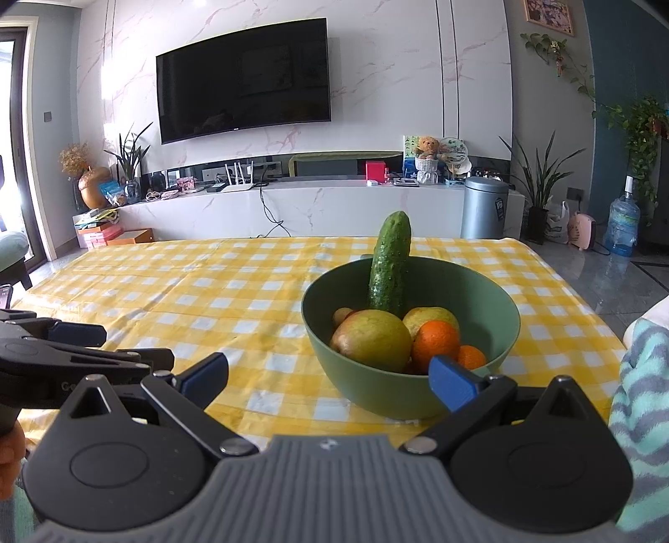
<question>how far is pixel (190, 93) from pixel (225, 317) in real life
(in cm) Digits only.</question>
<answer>197.7</answer>
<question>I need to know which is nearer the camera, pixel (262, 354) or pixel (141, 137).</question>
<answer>pixel (262, 354)</answer>
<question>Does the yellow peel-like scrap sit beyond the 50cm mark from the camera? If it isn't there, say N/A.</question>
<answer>N/A</answer>
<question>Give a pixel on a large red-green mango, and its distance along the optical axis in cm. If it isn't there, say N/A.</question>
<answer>(372, 340), 22.3cm</answer>
